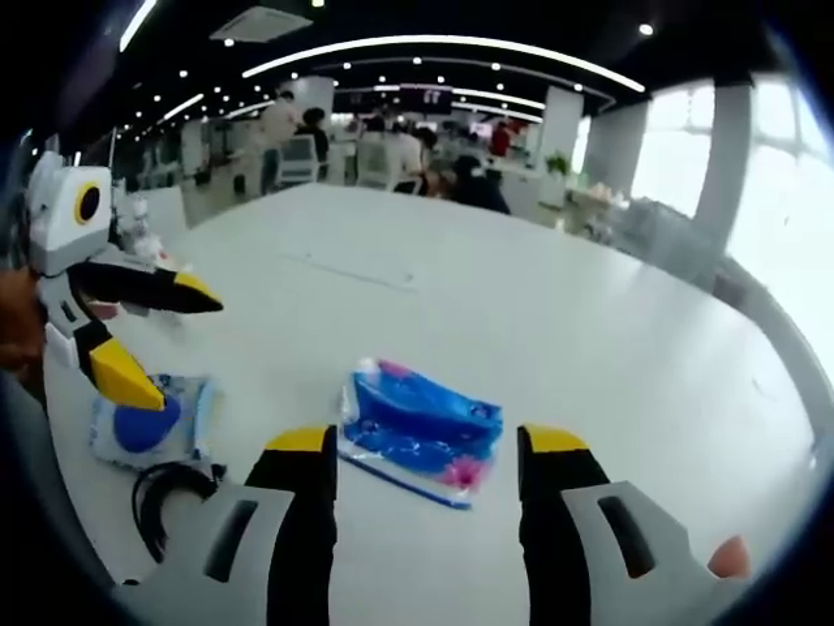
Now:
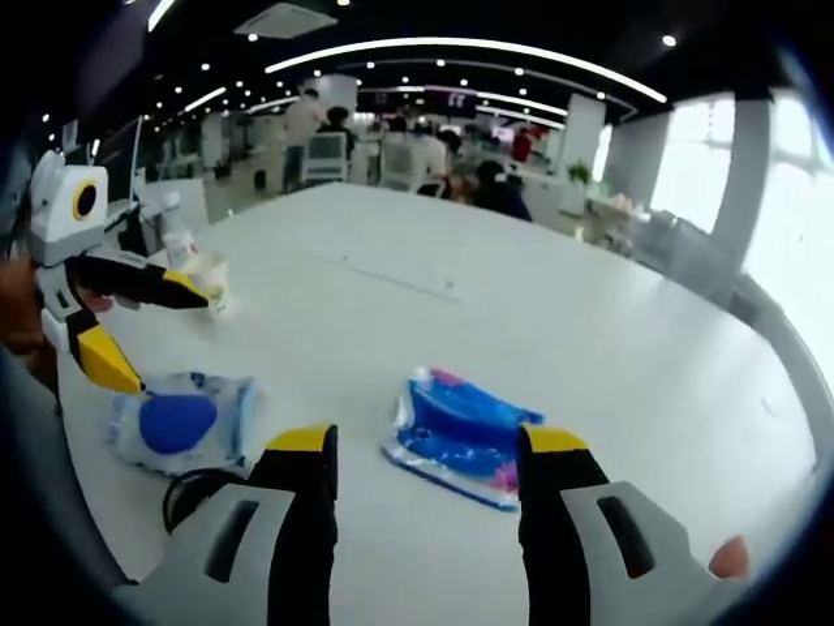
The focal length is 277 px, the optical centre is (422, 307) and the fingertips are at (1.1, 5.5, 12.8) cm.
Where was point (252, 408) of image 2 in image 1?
[210, 404]
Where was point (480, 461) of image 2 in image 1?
[428, 455]
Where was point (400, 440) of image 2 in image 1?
[346, 434]
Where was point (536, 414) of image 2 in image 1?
[492, 405]
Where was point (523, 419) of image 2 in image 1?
[477, 411]
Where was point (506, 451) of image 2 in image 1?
[458, 445]
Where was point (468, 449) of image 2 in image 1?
[415, 443]
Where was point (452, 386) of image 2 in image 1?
[401, 378]
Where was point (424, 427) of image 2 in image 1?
[371, 420]
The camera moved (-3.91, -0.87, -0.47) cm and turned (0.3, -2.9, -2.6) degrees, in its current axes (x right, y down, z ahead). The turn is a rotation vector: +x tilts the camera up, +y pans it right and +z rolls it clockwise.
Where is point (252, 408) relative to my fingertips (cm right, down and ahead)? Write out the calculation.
Match in image 1: (210, 404)
Lens distortion: too large to triangulate
Depth ≈ 22.5 cm
Right of the camera ≈ -16.9 cm
Down from the camera ≈ 10.1 cm
From the fingertips = (right, down, depth) − fingertips = (-16.9, 10.1, 22.5) − (1.1, 5.5, 12.8) = (-18.0, 4.6, 9.7) cm
Between the fingers? no
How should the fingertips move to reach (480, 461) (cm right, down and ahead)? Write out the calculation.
Match in image 1: (428, 455)
Lens distortion: too large to triangulate
Depth ≈ 20.8 cm
Right of the camera ≈ 5.0 cm
Down from the camera ≈ 13.2 cm
From the fingertips = (right, down, depth) − fingertips = (5.0, 13.2, 20.8) − (1.1, 5.5, 12.8) = (3.9, 7.7, 8.0) cm
Between the fingers? no
